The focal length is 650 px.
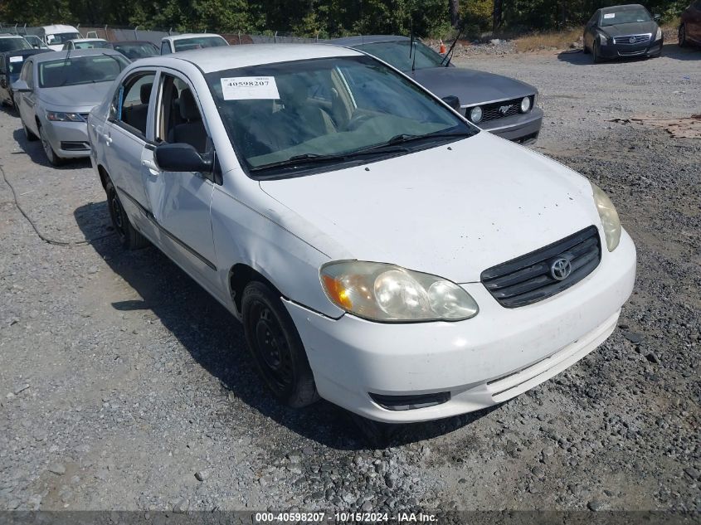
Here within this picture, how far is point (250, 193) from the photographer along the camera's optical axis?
332 centimetres

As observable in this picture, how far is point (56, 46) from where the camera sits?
25109 mm

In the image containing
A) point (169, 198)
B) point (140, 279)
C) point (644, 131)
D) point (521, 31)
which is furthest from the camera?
point (521, 31)

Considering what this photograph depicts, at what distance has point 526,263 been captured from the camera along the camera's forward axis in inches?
113

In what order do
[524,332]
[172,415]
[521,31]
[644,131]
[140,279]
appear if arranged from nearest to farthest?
[524,332] < [172,415] < [140,279] < [644,131] < [521,31]

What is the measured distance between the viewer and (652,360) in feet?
11.9

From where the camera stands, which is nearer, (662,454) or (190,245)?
(662,454)

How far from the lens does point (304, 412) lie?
3.44 meters

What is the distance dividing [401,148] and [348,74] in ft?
3.00

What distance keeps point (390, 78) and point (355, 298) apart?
7.78 feet

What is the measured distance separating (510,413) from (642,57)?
1631 cm

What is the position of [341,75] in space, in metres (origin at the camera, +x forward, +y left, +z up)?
(4.34, 0.06, 1.26)

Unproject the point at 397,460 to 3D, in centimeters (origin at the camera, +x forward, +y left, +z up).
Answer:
(306, -22, -94)

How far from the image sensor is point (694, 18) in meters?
16.7

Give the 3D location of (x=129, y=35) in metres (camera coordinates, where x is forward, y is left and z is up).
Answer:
(39.69, 13.57, 13.98)

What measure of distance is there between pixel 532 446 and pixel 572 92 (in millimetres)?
11178

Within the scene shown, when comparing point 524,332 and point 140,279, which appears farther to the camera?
point 140,279

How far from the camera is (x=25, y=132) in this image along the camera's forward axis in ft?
41.2

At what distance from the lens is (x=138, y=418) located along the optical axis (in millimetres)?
3516

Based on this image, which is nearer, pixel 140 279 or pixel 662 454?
pixel 662 454

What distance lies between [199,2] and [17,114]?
2835 centimetres

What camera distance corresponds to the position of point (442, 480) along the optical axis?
2914 millimetres

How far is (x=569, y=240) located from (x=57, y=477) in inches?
106
